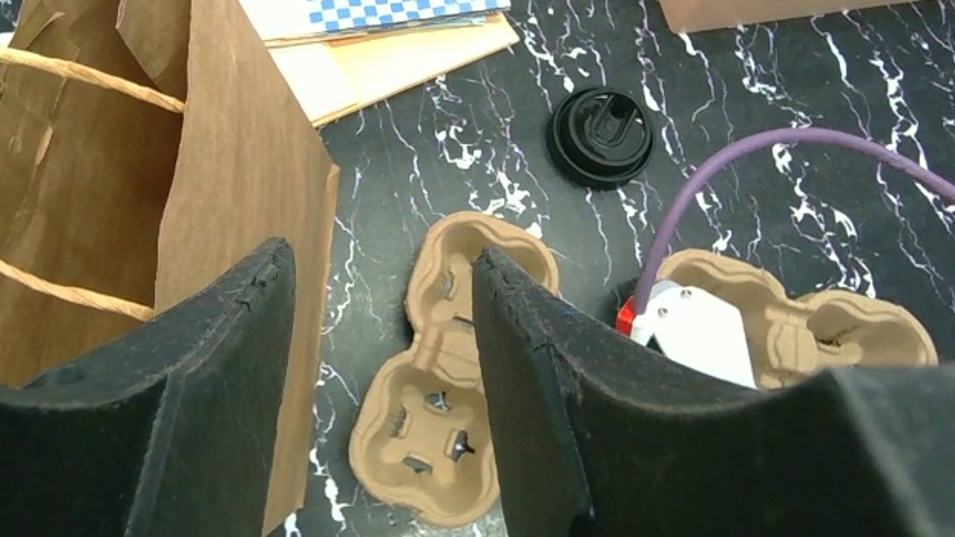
Farther one, the black lid or the brown paper bag? Tell me briefly.
=> The black lid sits farther back.
width of the black lid? No need to be exact. Tell me briefly.
=> About 9 centimetres, judging by the image.
